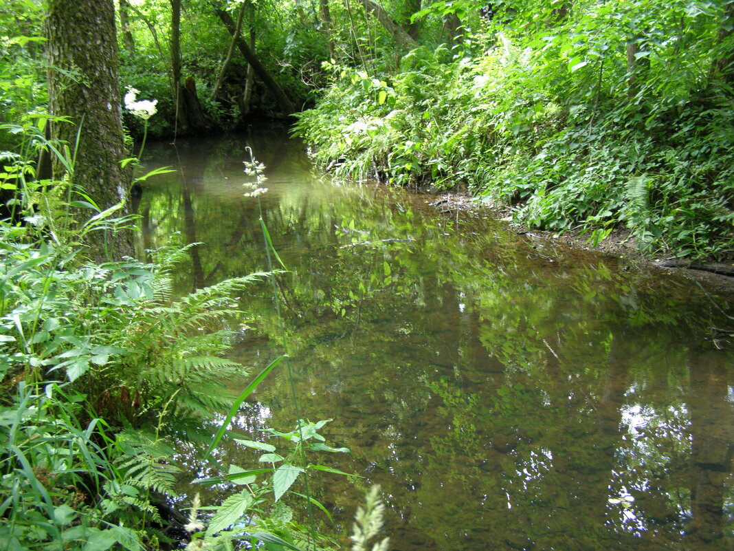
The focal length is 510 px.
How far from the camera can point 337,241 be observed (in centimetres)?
595

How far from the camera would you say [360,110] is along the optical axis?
1037cm

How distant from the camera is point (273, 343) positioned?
11.9 feet

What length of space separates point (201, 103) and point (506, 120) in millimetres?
14189

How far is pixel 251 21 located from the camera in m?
17.2

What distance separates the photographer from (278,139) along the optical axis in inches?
626

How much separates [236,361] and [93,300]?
134 centimetres

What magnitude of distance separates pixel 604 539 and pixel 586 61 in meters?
5.02

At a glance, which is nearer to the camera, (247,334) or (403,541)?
(403,541)

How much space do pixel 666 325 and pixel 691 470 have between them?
155 cm

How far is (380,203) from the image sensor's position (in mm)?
7734

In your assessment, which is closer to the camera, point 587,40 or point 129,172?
point 129,172

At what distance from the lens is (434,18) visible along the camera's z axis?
1284 cm

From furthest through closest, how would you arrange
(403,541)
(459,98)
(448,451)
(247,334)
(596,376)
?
1. (459,98)
2. (247,334)
3. (596,376)
4. (448,451)
5. (403,541)

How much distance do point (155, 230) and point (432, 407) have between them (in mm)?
5165

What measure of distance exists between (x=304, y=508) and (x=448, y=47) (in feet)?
37.9

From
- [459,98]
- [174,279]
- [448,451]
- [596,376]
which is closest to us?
[448,451]

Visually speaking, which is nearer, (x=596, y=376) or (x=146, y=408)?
(x=146, y=408)

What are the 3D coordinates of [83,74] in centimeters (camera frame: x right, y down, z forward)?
(-164, -116, 295)

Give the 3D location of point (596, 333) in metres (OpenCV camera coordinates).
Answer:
(1.58, 0.40, 3.52)

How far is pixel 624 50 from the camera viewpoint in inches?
224

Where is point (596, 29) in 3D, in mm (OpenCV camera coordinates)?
(2383, -2558, 5305)

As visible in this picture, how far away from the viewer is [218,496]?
2.21 metres
